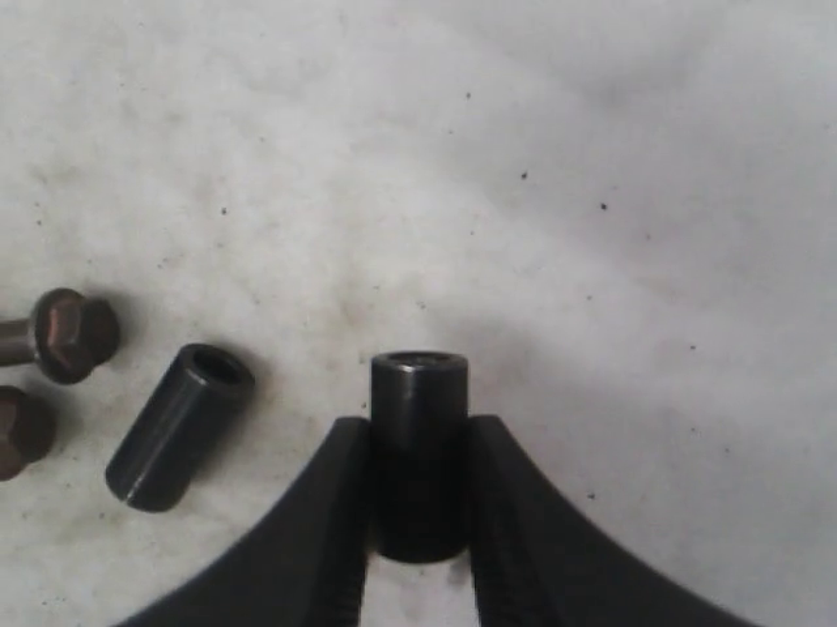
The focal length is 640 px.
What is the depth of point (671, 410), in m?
0.153
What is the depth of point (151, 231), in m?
0.146
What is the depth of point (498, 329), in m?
0.150
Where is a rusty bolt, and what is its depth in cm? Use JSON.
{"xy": [68, 336], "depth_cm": 13.5}
